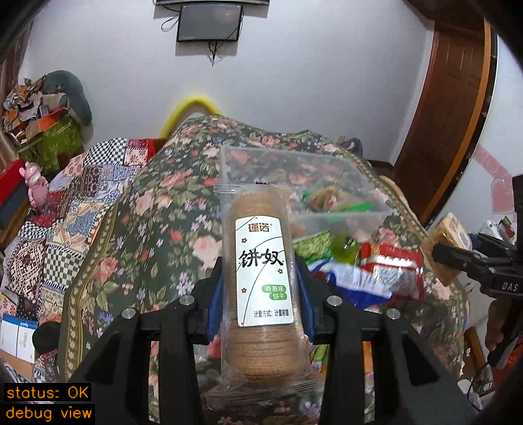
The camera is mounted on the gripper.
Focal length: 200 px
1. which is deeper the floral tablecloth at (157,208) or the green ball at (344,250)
the floral tablecloth
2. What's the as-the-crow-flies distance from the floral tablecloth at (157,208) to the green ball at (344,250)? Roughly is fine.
0.3 m
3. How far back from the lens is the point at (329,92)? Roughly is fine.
1.3 m
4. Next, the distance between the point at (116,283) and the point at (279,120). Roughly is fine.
1.5 m
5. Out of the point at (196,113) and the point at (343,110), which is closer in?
the point at (196,113)
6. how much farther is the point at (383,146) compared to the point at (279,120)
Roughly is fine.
0.4 m
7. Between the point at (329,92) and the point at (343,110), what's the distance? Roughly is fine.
0.2 m
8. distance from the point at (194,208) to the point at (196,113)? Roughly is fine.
1.2 m
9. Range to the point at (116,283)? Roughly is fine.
0.2 m
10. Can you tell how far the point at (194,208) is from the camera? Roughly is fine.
0.3 m
